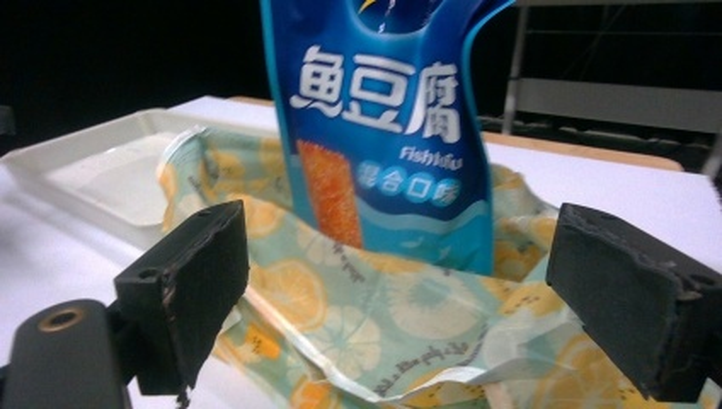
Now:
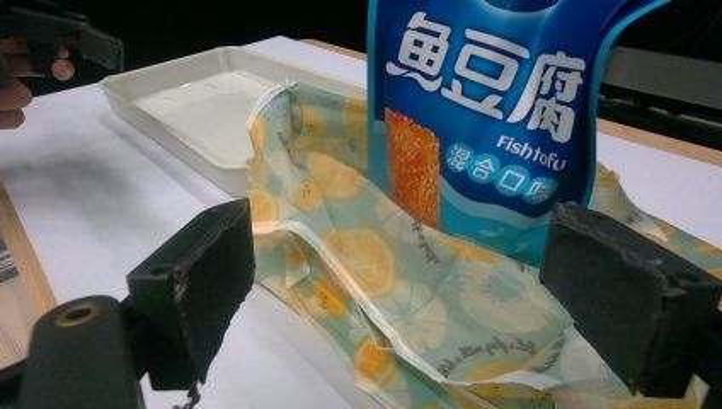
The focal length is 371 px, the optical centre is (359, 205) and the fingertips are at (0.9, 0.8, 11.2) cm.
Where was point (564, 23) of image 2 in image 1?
[435, 37]
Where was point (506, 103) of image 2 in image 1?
[402, 116]
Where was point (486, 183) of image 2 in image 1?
[396, 194]
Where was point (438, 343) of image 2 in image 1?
[374, 364]
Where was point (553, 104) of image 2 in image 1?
[439, 109]
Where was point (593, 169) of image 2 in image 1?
[486, 162]
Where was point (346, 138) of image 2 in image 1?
[268, 179]
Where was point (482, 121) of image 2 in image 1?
[383, 137]
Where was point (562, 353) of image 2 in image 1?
[484, 343]
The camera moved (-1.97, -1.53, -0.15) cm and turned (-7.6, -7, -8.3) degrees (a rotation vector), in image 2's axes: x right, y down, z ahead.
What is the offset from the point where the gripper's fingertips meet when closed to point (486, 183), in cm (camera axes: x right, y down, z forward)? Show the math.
In image 1: (396, 194)
Lens distortion: small
With the camera's turn undone = (396, 194) rotated by (7.6, 7, 8.3) degrees = (448, 153)
Parallax in x = 448 - 486 = -38 px
Pixels from centre = 448 - 359 = 89 px
Depth = (focal length * move right - pixels from centre * move ahead) / parallax = (371 * (-1.97) - 89 * (-0.15)) / (-38) = (-730.87 - (-13.35)) / (-38) = -717.52 / (-38) = 18.9 cm
Right of the camera = (x - centre x) * depth / focal length = (486 - 359) * 18.9 / 371 = 6.5 cm
Down from the camera = (y - centre y) * depth / focal length = (183 - 205) * 18.9 / 371 = -1.1 cm
From the fingertips = (right, down, depth) - fingertips = (6.5, -1.1, 18.9) - (0.9, 0.8, 11.2) = (5.6, -1.9, 7.7) cm
Between the fingers? no
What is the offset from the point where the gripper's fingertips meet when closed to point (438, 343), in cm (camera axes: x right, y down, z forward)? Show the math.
In image 1: (374, 364)
Lens distortion: small
With the camera's turn undone = (374, 364) rotated by (7.6, 7, 8.3) degrees = (399, 313)
Parallax in x = 399 - 438 = -39 px
Pixels from centre = 399 - 359 = 40 px
Depth = (focal length * move right - pixels from centre * move ahead) / parallax = (371 * (-1.97) - 40 * (-0.15)) / (-39) = (-730.87 - (-6)) / (-39) = -724.87 / (-39) = 18.6 cm
Right of the camera = (x - centre x) * depth / focal length = (438 - 359) * 18.6 / 371 = 4.0 cm
Down from the camera = (y - centre y) * depth / focal length = (343 - 205) * 18.6 / 371 = 6.9 cm
From the fingertips = (right, down, depth) - fingertips = (4.0, 6.9, 18.6) - (0.9, 0.8, 11.2) = (3.1, 6.1, 7.4) cm
Between the fingers? no
